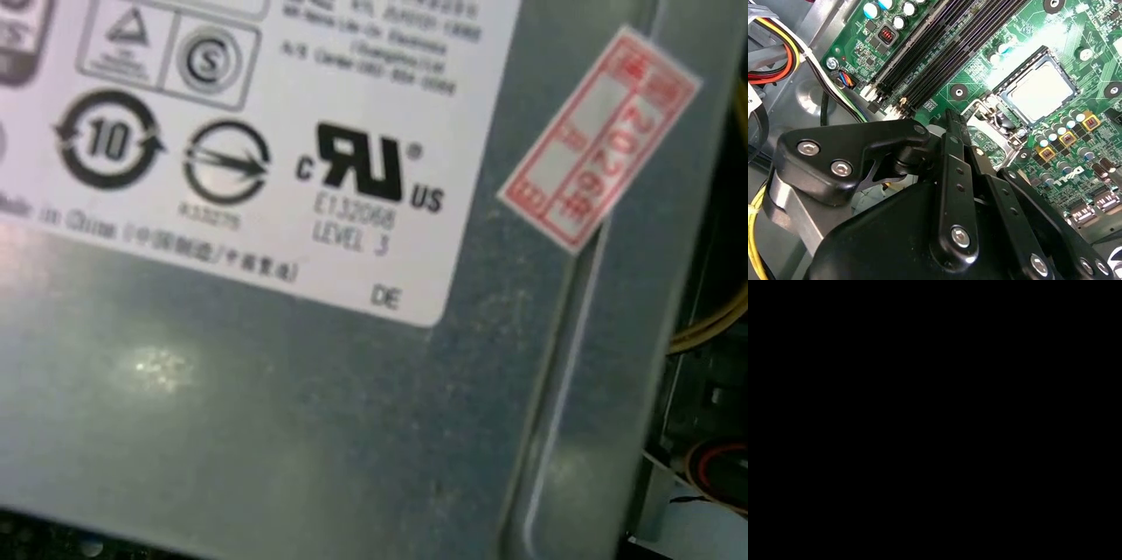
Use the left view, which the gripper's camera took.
The 3D distance between the white label near (x=233, y=117) and the red sticker near (x=603, y=134) comes to 26 mm.
